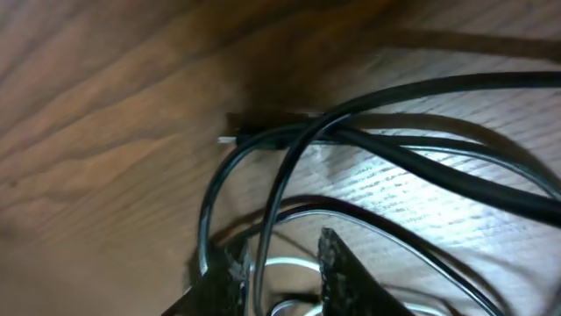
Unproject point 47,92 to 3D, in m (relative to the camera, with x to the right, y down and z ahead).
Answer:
(-0.102, -0.028, 0.125)

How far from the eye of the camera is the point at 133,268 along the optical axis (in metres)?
0.182

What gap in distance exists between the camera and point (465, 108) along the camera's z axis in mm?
87

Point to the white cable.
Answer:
(289, 262)

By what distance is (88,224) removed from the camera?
169 millimetres

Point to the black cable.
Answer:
(412,162)

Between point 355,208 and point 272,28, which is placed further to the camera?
point 355,208

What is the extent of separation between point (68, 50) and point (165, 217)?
86mm

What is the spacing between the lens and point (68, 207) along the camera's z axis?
0.166 m

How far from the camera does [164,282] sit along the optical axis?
18.2 cm

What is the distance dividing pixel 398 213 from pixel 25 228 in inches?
9.19

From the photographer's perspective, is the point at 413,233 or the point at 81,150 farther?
the point at 81,150

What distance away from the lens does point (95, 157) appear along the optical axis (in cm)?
13.9

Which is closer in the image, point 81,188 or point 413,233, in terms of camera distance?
point 413,233

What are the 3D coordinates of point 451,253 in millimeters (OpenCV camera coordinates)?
(72, 40, 116)

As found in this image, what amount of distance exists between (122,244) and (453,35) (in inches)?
7.56

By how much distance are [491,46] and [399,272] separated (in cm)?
9.7

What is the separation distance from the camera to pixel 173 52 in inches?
3.99

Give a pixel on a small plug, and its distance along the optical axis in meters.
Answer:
[254,132], 0.110 meters

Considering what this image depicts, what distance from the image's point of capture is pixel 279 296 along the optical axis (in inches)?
6.26
